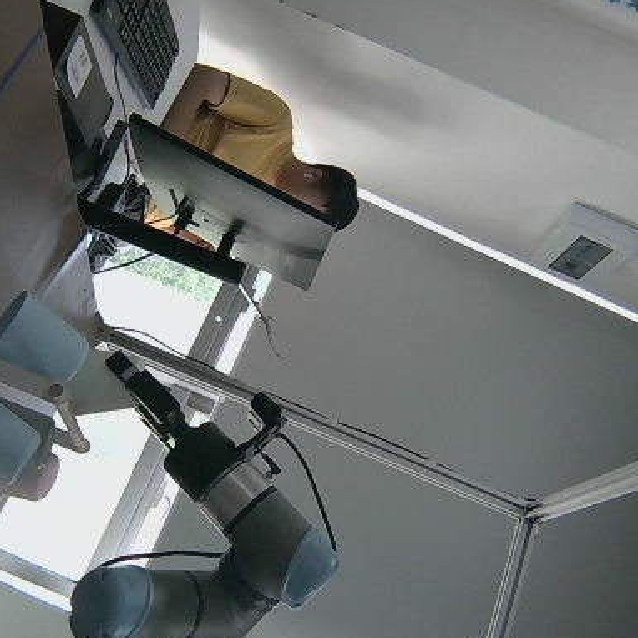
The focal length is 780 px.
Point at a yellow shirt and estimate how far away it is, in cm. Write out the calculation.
Pixel: (244, 131)
Edge pixels: (206, 105), (291, 148)
Size in pixels = sqrt((291 - 206)^2 + (148 - 105)^2) = 95 px
Real size: about 27.2 cm
Depth = focal length * real size / size in pixels = 780 * 27.2 / 95 = 223.3 cm
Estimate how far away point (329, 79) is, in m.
2.50
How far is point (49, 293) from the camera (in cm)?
112.2
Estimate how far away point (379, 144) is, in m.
2.70
